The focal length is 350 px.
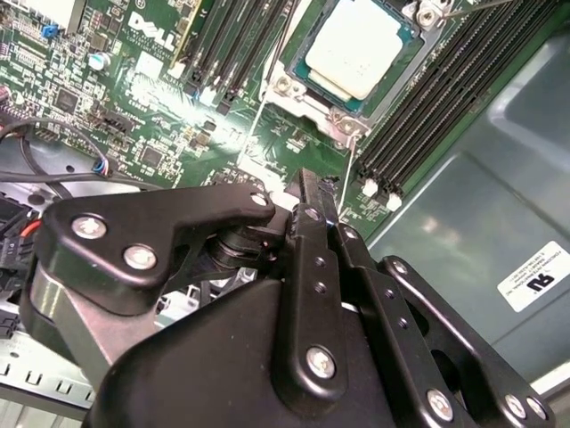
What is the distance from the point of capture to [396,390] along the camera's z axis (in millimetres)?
69

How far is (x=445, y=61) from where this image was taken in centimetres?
20.2

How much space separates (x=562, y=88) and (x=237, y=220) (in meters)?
0.19

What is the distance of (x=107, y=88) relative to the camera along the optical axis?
0.21 meters

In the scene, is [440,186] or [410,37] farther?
[440,186]

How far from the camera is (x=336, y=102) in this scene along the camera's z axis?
0.21 m

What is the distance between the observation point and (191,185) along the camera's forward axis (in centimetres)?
24.4

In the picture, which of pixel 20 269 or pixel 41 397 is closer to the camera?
pixel 20 269

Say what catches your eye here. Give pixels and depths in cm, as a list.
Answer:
- cpu [361,45]: 19.1 cm

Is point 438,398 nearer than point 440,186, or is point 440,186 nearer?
point 438,398

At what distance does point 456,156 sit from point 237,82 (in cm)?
14.4

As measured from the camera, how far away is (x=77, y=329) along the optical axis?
0.211 feet

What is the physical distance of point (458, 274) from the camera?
18.0 cm

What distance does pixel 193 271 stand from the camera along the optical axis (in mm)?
102

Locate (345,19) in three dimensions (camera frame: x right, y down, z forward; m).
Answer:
(0.032, -0.101, 0.184)

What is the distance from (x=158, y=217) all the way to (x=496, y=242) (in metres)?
0.16

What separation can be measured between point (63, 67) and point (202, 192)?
166 millimetres

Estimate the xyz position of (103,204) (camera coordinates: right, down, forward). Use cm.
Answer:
(-3.9, -0.2, 7.6)
